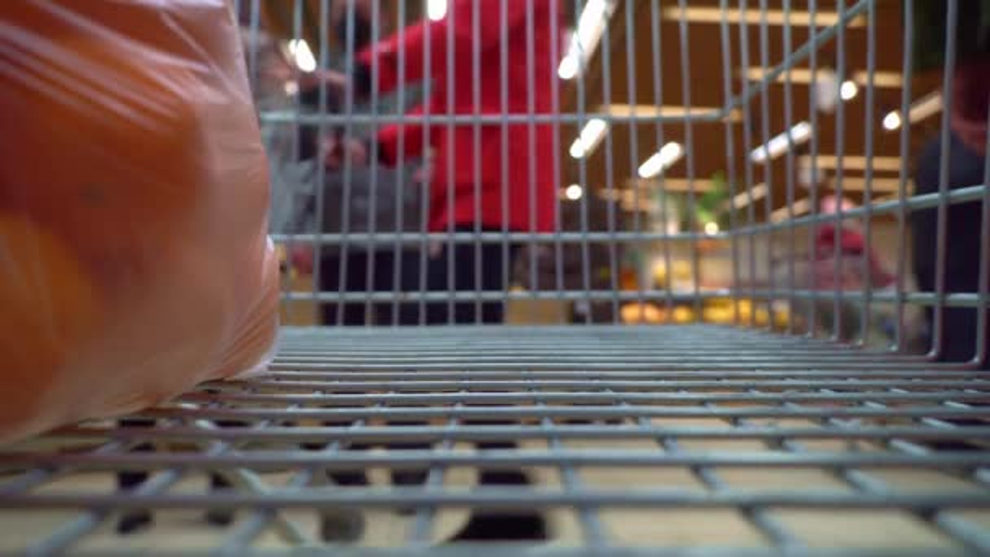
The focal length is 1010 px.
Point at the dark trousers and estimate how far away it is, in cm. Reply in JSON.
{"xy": [473, 311], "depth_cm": 294.3}
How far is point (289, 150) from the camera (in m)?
2.99
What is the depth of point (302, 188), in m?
2.86
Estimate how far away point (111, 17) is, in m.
1.39
